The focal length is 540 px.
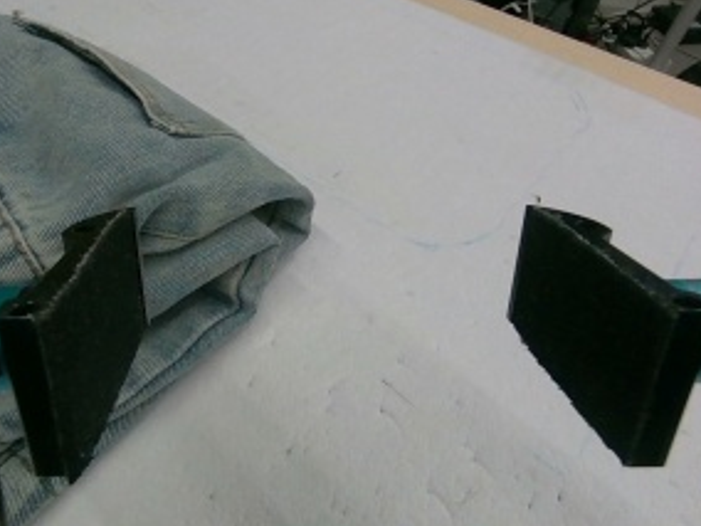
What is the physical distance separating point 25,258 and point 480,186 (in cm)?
20.6

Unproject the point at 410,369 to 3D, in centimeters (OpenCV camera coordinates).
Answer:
(2.2, 3.9, 20.1)

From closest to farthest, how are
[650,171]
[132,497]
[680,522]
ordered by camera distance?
[132,497] < [680,522] < [650,171]

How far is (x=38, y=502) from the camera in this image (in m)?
0.149

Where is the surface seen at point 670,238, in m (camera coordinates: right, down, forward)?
(0.146, -0.011, 0.266)

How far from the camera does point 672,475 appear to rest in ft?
0.622

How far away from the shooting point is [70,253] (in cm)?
8.4

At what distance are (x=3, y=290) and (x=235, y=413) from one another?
0.367ft

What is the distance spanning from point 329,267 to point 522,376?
3.34 inches

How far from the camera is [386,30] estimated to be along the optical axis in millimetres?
367

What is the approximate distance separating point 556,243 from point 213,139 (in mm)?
130

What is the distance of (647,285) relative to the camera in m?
0.083

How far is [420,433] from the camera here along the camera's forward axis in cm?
18.6

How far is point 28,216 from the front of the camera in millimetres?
144

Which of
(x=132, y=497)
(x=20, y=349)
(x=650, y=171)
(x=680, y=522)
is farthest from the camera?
(x=650, y=171)

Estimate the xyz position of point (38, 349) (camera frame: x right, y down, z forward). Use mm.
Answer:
(-42, 12, 67)

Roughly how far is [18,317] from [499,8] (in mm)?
1663

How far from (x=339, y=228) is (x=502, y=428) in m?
0.106

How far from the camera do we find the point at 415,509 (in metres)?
0.169

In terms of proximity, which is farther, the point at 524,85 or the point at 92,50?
the point at 524,85

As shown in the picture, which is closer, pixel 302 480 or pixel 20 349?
pixel 20 349

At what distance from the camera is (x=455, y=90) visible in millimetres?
328
